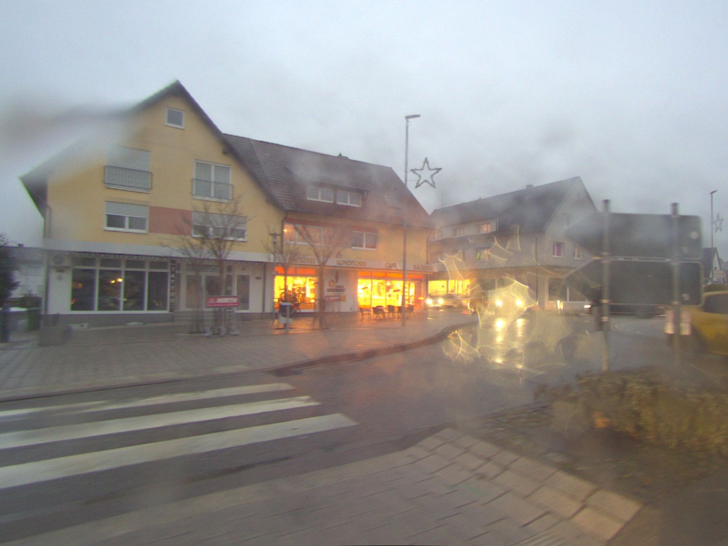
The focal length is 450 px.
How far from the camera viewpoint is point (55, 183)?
22774mm

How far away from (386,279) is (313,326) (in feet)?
53.5

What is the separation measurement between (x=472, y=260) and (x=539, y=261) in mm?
8654

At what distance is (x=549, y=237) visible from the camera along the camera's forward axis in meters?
40.6

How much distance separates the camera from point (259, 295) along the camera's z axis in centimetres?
2764

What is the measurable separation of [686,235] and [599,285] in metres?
1.12

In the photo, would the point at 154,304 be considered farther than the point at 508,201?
No

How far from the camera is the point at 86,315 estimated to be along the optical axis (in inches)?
915

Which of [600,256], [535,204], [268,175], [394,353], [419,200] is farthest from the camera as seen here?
[535,204]

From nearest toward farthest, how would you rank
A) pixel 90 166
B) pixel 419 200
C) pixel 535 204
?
pixel 90 166
pixel 419 200
pixel 535 204

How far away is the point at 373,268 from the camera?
104 feet

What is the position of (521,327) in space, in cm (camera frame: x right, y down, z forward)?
(581, 192, 1606)

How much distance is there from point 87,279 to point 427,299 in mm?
25375

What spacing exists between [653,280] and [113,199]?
83.2 feet

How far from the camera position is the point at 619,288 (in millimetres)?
4549

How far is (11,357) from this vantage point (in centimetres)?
907

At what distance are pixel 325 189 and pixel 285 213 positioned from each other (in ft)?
12.4

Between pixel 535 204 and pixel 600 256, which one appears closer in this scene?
pixel 600 256

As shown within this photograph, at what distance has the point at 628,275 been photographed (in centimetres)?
457

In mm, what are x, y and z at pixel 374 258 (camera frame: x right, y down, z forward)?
(761, -947, 30426)

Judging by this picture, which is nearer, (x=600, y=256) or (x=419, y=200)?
(x=600, y=256)

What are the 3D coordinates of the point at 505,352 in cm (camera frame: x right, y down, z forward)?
(318, 171, 980)

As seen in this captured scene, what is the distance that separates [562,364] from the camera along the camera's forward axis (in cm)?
823
